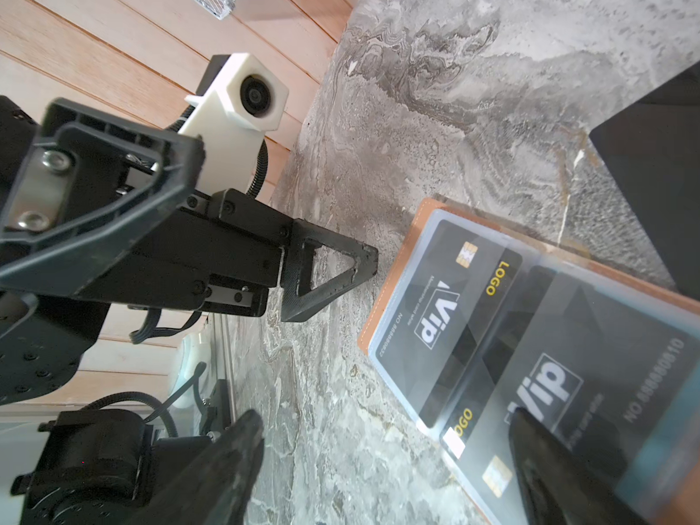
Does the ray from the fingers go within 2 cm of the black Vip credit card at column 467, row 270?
No
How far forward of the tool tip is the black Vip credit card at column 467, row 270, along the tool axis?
0.066 m
